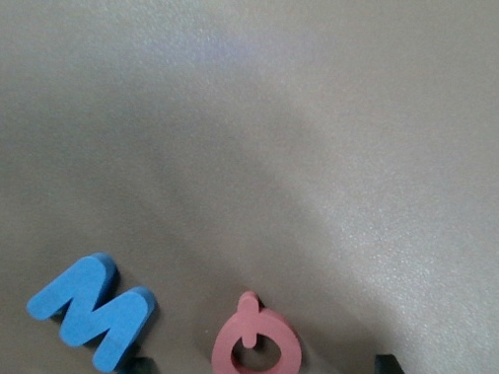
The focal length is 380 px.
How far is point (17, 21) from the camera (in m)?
0.14
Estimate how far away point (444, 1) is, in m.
0.14
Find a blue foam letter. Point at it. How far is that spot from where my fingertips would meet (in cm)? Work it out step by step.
Where the fingertips would meet: pixel (263, 361), depth: about 16.4 cm
Blue foam letter: pixel (80, 289), depth: about 13.6 cm
Ahead = object depth - fingertip depth = 13.6 - 16.4 = -2.8 cm
Right of the fingertips: about -6.4 cm
Down from the fingertips: about -3.6 cm
Total distance = sqrt(ahead^2 + right^2 + down^2) = sqrt((-2.8)^2 + (-6.4)^2 + (-3.6)^2) = 7.9 cm
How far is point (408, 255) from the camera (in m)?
0.15
